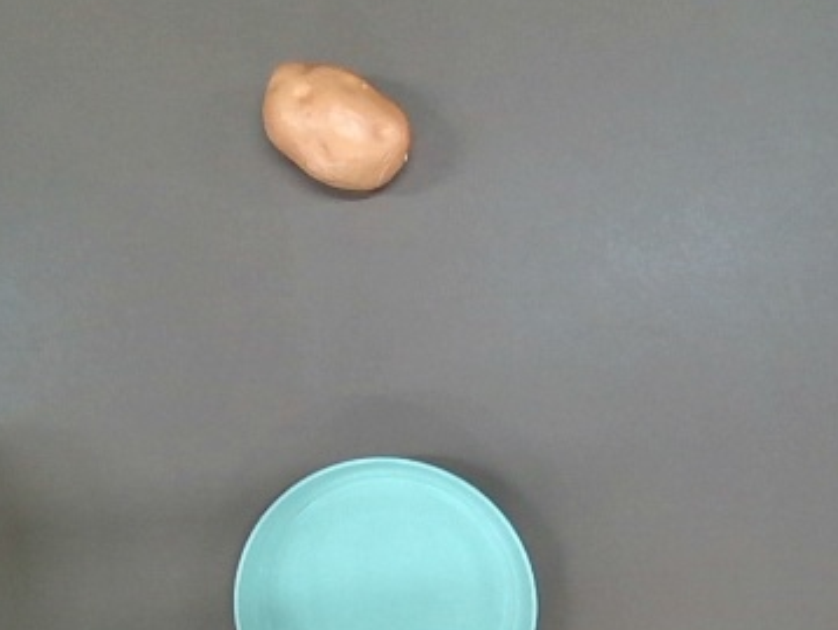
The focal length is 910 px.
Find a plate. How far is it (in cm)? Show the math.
Location: (385, 605)
Edges: (235, 605), (537, 605)
Span in pixels = 537 − 235 = 302 px
Actual span ≈ 19.9 cm
Distance from the camera = focal length × actual span / span in pixels = 910 × 19.9 / 302 = 60.0 cm
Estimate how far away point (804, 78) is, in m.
0.575
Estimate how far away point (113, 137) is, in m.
0.581
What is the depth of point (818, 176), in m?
0.582
